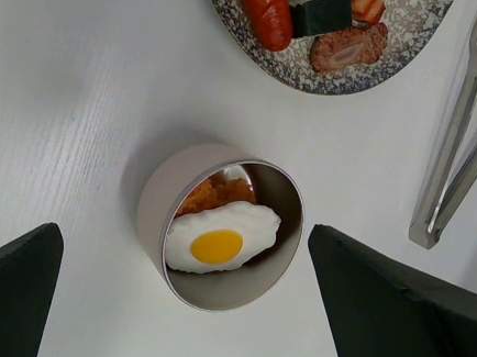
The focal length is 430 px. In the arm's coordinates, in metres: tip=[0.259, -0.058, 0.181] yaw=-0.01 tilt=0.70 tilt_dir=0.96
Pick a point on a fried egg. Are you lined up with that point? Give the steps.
Fried egg: pixel (218, 240)
Going straight down, the gripper lands at: (84, 137)
Error right in the picture ~ 0.082 m
Error up in the picture ~ -0.072 m
Picture right, in the arm's axes = (cos(yaw), sin(yaw)) = (cos(-0.01), sin(-0.01)) = (1.000, -0.010)
Picture up, in the arm's axes = (-sin(yaw), cos(yaw)) = (0.010, 1.000)
Move = error right * picture right + error up * picture up = 0.082 * (1.000, -0.010) + (-0.072) * (0.010, 1.000) = (0.081, -0.073) m
New position = tip + move = (0.259, -0.058) + (0.081, -0.073) = (0.340, -0.131) m
Length of the move = sqrt(0.081**2 + (-0.073)**2) = 0.109 m
Lined up (within 0.02 m)? 0.109 >= 0.02, so no
